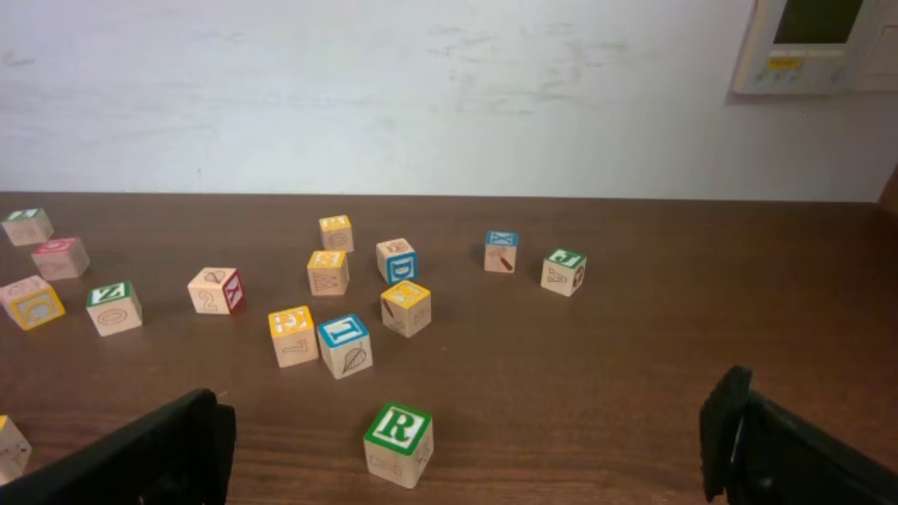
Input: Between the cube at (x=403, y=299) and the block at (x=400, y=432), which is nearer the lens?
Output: block
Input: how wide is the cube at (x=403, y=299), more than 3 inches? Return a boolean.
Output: False
